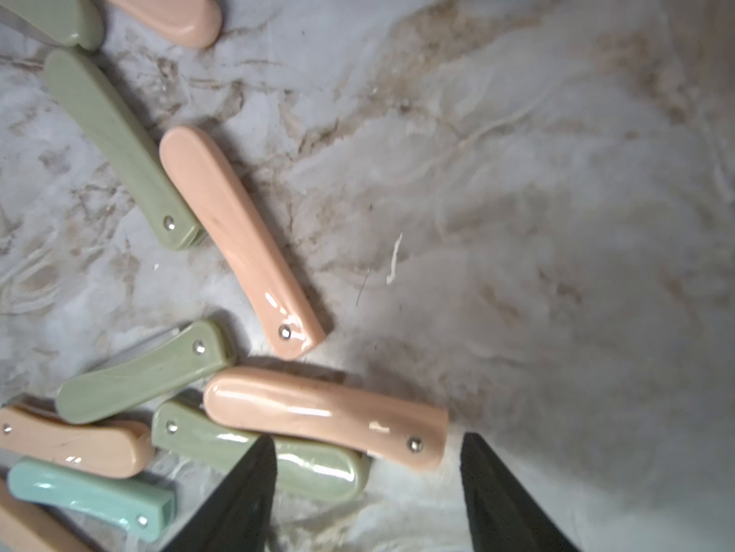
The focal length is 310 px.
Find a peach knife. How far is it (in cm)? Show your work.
Position in the image: (255, 399)
Edges: (206, 387), (445, 442)
Size in pixels = √((445 - 206)² + (442 - 387)²) = 245 px
Actual size ≈ 9.6 cm
Depth = focal length × actual size / size in pixels = 310 × 9.6 / 245 = 12.1 cm
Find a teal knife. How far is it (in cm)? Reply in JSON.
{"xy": [132, 504], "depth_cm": 14.3}
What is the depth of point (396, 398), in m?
0.12
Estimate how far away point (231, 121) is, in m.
0.13
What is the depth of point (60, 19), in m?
0.13
